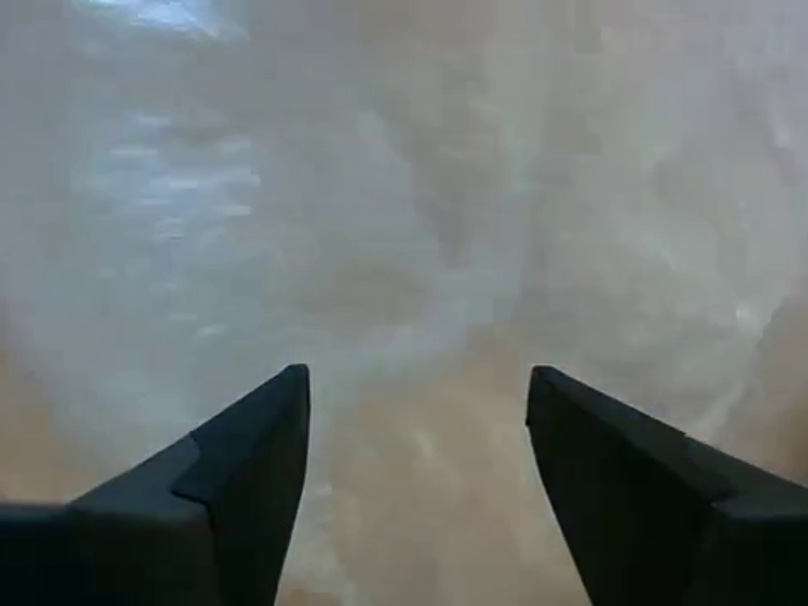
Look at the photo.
I want to touch the sheet at pixel (403,201). How should I move, in my own frame (centimeters)?
Answer: 0.5 centimeters left, 2.5 centimeters up, 8.4 centimeters forward
